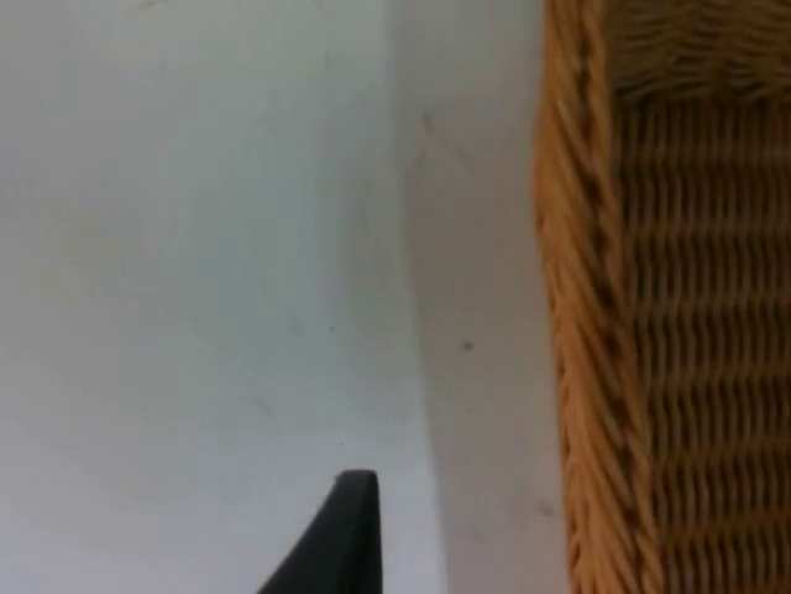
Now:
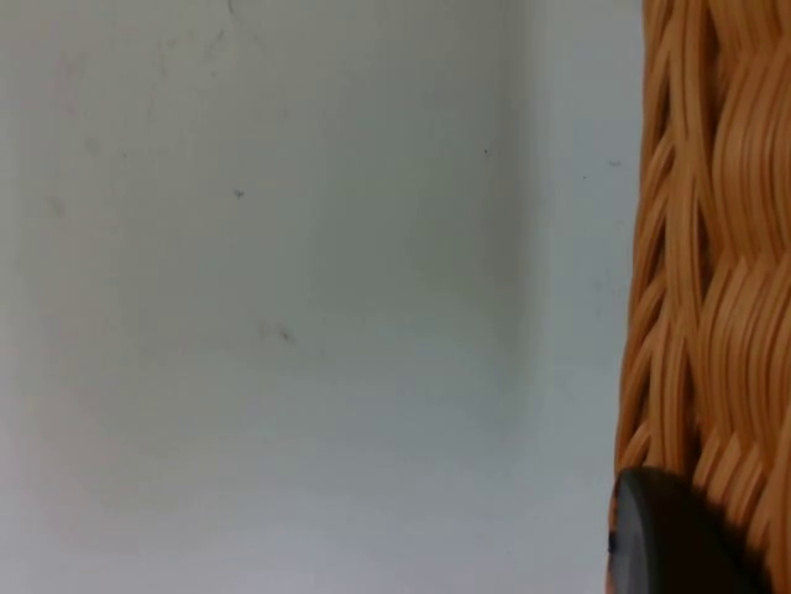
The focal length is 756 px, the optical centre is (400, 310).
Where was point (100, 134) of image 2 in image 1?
[314, 302]
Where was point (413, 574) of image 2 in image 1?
out of view
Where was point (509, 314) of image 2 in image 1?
out of view
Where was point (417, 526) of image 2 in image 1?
out of view
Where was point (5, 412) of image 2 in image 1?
out of view
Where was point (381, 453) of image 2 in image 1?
out of view
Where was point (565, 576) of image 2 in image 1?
out of view
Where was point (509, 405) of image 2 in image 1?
out of view
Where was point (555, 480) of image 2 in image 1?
out of view
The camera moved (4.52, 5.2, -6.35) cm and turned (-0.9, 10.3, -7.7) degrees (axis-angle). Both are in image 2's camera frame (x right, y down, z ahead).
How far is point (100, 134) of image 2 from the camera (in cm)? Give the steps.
In image 1: (314, 302)
Lens distortion: small
Corrected for the turn = (314, 302) rotated by (0.9, -10.3, 7.7) degrees = (175, 268)
Disparity in y = 268 - 134 = 134 px
Pixels from centre = 268 - 310 = -42 px
Depth = (focal length × move down - pixels from centre × move ahead) / disparity = (756 × 5.2 - (-42) × (-6.35)) / 134 = (3931.2 - 266.7) / 134 = 3664.5 / 134 = 27.3 cm
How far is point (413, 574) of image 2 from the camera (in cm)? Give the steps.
In image 1: out of view, so can't triangulate
Depth ≈ 34.4 cm
